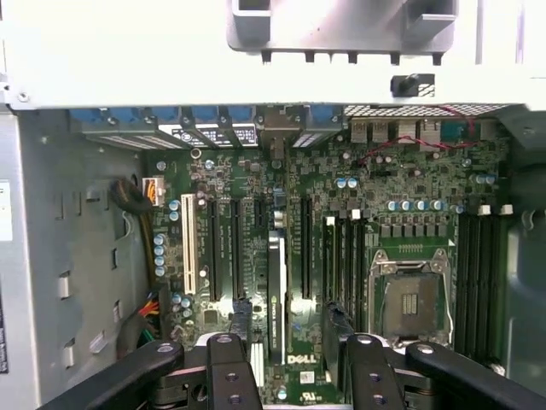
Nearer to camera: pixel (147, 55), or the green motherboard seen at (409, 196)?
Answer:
pixel (147, 55)
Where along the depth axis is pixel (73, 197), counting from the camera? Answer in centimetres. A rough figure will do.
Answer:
19 centimetres
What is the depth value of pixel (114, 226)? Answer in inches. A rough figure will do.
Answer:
9 inches
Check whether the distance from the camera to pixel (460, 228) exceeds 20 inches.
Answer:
no
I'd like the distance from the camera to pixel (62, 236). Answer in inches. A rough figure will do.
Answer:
7 inches
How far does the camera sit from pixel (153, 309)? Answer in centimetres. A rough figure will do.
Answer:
27 centimetres
